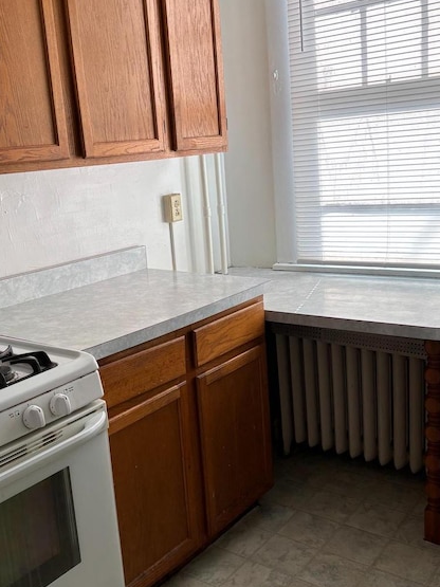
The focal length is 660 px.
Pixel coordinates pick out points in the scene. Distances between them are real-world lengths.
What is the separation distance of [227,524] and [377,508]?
0.61 meters

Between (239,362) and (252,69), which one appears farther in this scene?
(252,69)

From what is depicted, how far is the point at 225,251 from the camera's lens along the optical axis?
10.5 feet

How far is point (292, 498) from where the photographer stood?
267 centimetres

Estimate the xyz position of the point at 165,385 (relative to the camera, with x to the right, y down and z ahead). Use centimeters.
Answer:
(-17, 28, 201)

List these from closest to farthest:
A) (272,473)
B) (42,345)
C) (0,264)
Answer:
(42,345) → (0,264) → (272,473)

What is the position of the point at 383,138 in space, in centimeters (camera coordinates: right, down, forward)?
(67, -64, 278)

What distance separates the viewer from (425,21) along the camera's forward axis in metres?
2.61

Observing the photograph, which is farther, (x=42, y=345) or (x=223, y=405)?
(x=223, y=405)

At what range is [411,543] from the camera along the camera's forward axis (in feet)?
7.69

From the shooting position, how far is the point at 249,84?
10.1ft

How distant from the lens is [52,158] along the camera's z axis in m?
1.99

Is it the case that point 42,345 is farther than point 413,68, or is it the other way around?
point 413,68

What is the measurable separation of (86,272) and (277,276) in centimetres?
94

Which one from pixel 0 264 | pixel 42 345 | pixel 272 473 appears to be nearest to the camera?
pixel 42 345

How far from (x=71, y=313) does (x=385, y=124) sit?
1.54 metres

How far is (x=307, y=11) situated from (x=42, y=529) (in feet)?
7.68

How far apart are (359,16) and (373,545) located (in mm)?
2046

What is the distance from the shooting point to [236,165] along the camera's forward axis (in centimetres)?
318

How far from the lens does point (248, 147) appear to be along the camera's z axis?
10.3 feet

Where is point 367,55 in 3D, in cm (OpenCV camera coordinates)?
(60, -98, 275)

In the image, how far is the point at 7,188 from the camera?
223cm

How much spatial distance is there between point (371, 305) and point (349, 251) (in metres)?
0.58
